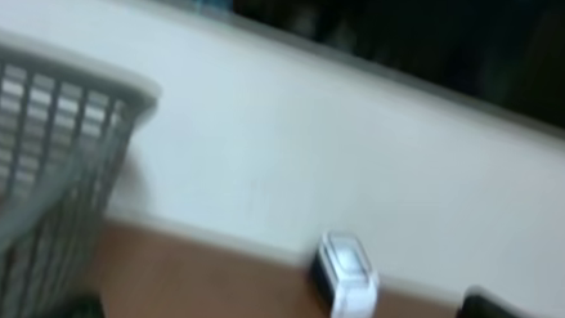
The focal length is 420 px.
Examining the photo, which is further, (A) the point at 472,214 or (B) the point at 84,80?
(A) the point at 472,214

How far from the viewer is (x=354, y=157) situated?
0.745 m

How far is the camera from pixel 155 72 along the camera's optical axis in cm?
67.0

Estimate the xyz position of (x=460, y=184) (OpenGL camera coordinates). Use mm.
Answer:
(330, -48, -779)

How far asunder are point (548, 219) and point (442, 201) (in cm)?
22.9

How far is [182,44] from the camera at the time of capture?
2.156ft

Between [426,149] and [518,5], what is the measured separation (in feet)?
0.948

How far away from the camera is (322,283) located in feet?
2.302

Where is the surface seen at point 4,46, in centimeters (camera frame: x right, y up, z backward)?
(-34.5, 13.9, -51.1)

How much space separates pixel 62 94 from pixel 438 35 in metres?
0.598

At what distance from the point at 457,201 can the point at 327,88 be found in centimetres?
33.7

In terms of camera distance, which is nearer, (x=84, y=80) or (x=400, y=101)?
(x=84, y=80)

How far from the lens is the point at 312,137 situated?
2.381ft

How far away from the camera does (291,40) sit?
2.308 ft

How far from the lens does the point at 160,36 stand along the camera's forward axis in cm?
65.0

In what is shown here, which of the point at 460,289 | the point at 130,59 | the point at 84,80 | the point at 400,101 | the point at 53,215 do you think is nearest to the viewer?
the point at 53,215

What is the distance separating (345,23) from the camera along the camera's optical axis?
705mm

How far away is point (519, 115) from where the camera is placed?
78.6 cm

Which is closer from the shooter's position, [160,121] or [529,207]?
[160,121]

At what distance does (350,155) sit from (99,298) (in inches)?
17.96

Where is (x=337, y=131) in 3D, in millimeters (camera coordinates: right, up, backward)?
(95, 46, -725)

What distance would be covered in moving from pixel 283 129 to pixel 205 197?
0.188 meters

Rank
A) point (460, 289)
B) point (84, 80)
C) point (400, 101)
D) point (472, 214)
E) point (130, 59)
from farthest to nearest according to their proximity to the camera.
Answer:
point (460, 289) → point (472, 214) → point (400, 101) → point (130, 59) → point (84, 80)
